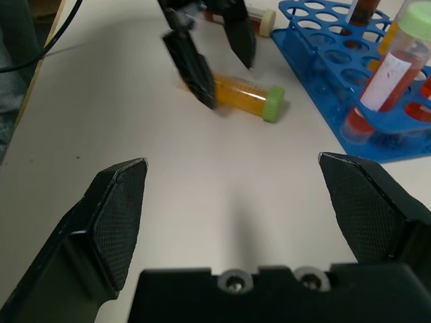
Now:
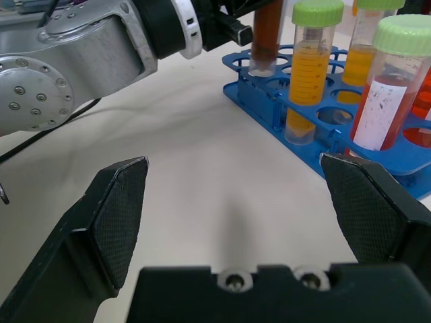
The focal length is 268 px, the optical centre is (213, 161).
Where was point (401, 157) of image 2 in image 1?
[391, 120]
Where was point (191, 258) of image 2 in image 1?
[214, 153]
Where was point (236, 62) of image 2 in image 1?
[291, 10]
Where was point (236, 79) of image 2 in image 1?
[286, 27]
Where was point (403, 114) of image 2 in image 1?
[402, 86]
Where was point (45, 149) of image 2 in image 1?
[113, 50]
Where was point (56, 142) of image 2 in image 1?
[122, 46]
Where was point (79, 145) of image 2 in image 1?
[141, 53]
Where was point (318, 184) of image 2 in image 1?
[323, 130]
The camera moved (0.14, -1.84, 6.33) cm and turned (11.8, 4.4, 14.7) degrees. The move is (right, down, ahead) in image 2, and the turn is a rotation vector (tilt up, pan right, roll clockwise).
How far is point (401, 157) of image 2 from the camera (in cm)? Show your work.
Same point in image 1: (391, 120)
Lens distortion: small
Corrected for the turn = (391, 120) rotated by (-11.8, -4.4, -14.7) degrees = (351, 137)
Disparity in x = 351 - 401 = -50 px
Pixels from centre = 351 - 213 = 138 px
Depth = (focal length × move right - pixels from centre × move ahead) / disparity = (268 × 0.14 - 138 × 6.33) / (-50) = (37.52 - 873.54) / (-50) = -836.02 / (-50) = 16.7 cm
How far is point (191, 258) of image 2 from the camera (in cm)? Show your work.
Same point in image 1: (214, 153)
Lens distortion: small
Corrected for the turn = (214, 153) rotated by (-11.8, -4.4, -14.7) degrees = (198, 211)
Disparity in y = 211 - 258 = -47 px
Pixels from centre = 211 - 161 = 50 px
Depth = (focal length × move down - pixels from centre × move ahead) / disparity = (268 × (-1.84) - 50 × 6.33) / (-47) = (-493.12 - 316.5) / (-47) = -809.62 / (-47) = 17.2 cm
